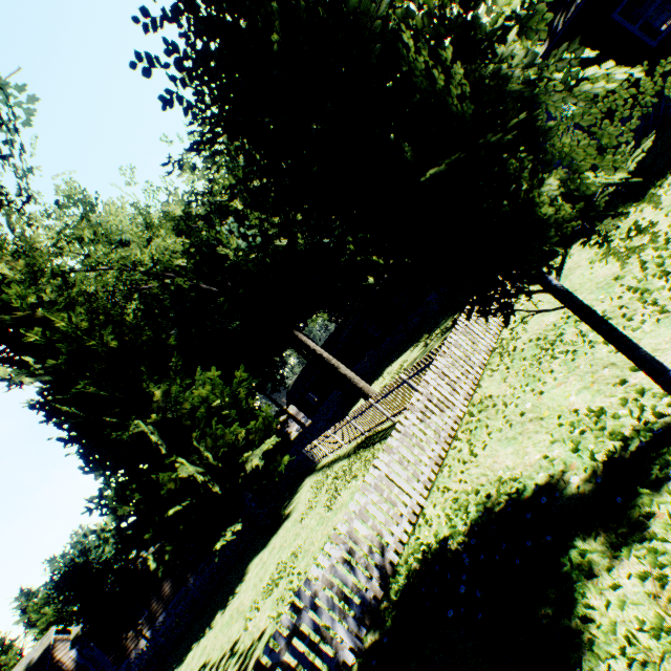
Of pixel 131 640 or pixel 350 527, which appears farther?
pixel 131 640

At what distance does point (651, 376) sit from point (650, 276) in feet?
11.0

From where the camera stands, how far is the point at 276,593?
1043cm

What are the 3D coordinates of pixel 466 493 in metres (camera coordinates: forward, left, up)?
(5.71, -2.22, -2.69)

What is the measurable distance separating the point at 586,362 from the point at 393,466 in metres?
3.90

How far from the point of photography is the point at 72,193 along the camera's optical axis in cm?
1598

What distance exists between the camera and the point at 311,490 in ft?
56.0

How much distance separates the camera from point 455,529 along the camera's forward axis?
532 centimetres

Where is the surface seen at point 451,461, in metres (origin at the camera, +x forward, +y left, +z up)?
(7.02, -2.43, -2.64)

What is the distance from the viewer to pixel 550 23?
10.8 metres

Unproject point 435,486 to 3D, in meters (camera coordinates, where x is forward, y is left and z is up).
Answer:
(6.84, -2.04, -3.09)

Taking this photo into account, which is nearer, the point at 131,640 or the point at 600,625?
the point at 600,625

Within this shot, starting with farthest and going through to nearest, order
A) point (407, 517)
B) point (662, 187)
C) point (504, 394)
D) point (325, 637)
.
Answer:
point (662, 187) > point (504, 394) > point (407, 517) > point (325, 637)

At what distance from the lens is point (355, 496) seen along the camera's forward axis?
6.24 m

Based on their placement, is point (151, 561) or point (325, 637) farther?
point (151, 561)

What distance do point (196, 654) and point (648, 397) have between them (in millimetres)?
17710

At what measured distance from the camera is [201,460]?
1650 cm

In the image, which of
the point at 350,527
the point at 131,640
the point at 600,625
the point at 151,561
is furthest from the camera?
the point at 131,640

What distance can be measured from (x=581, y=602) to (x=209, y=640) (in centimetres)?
1581

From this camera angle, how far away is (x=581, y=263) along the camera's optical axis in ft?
28.3

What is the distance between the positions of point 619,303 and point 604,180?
12.0 ft

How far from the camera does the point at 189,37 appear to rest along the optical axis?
10.9 ft

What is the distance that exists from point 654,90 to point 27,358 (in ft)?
74.8
